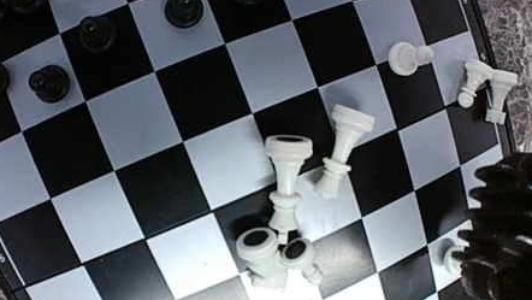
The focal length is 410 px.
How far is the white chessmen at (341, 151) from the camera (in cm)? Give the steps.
True size ≈ 3.8 cm
Edge pixels: (327, 195), (356, 109)
Size in pixels = √((356 - 327)² + (195 - 109)²) = 91 px
Depth = focal length · true size / size in pixels = 410 · 3.8 / 91 = 17.1 cm
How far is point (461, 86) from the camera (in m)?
0.189
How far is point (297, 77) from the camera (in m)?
0.175
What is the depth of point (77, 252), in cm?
17.1
